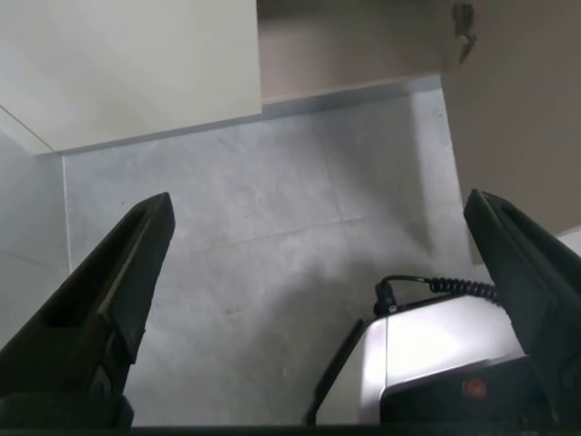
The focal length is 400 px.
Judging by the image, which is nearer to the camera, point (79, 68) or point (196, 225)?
point (79, 68)

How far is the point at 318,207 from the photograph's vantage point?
2.781 feet

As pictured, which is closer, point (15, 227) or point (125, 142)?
point (15, 227)

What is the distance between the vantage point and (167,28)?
534mm

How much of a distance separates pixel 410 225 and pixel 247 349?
0.421m

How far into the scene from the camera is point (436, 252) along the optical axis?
831 millimetres

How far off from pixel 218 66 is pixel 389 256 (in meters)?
0.490

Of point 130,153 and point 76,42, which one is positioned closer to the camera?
point 76,42

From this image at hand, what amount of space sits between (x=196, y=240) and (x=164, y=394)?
0.969 feet

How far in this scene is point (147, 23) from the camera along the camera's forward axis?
0.517 metres

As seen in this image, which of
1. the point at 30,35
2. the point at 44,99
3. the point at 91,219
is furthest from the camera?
the point at 91,219

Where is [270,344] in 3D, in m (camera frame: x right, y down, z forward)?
(-0.040, 0.243, 0.757)

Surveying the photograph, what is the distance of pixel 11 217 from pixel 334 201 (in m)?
0.585

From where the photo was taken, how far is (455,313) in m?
0.555

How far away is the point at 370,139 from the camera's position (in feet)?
2.958

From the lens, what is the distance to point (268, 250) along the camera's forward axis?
815mm

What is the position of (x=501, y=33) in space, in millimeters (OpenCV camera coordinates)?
(340, -297, 637)

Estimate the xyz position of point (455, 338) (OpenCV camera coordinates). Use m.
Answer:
(0.228, 0.167, 0.545)

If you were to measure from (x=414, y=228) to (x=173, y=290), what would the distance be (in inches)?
20.18

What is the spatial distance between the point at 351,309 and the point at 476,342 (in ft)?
0.901

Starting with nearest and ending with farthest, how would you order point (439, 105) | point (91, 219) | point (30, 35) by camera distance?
point (30, 35) < point (91, 219) < point (439, 105)

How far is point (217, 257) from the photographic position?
0.805 m

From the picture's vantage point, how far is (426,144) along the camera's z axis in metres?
0.907
